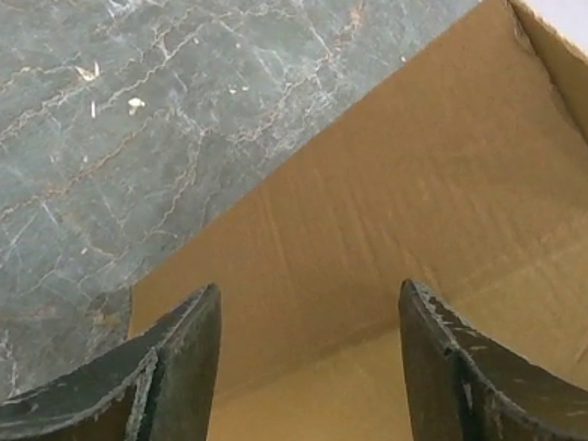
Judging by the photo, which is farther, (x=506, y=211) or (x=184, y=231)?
(x=184, y=231)

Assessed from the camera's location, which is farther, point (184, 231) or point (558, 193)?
point (184, 231)

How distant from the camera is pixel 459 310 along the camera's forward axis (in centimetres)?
13.4

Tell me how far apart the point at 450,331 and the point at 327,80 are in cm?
30.7

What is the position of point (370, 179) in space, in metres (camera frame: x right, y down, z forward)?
(0.021, -0.011, 0.158)

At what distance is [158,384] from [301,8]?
0.36m

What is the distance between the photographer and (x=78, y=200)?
24.5 centimetres

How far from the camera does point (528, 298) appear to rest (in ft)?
0.42

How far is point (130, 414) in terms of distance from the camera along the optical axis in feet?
0.26

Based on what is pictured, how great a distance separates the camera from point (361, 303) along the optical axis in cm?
15.0

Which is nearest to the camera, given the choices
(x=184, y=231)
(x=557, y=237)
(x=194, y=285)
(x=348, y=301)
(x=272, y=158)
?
(x=557, y=237)

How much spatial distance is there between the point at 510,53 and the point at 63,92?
193 millimetres

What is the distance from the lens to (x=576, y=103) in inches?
4.67

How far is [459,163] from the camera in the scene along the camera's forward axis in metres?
0.14

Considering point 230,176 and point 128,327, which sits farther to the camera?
point 230,176

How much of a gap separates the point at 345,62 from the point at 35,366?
0.29m

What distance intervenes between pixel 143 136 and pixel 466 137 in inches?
6.98

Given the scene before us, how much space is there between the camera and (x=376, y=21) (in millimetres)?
467

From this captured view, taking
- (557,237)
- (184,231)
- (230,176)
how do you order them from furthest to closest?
(230,176) > (184,231) > (557,237)

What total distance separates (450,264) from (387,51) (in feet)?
1.17

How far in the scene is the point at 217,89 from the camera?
1.052 feet

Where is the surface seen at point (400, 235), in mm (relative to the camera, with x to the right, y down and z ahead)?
(27, 4, 147)

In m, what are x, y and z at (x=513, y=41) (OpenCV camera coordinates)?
(0.052, -0.042, 0.137)
